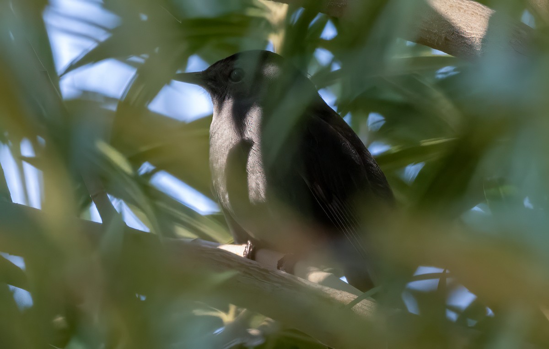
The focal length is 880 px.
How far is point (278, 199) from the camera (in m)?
0.369
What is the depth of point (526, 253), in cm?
20.0
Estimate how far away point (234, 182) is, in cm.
35.9
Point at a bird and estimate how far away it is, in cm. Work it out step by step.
Location: (290, 164)
Edges: (219, 61), (372, 286)
Apparent span = sqrt((372 - 219)^2 + (286 - 61)^2) = 272 px
Actual span: about 11.5 cm
Distance = focal length * actual span / apparent span = 880 * 11.5 / 272 = 37.2 cm
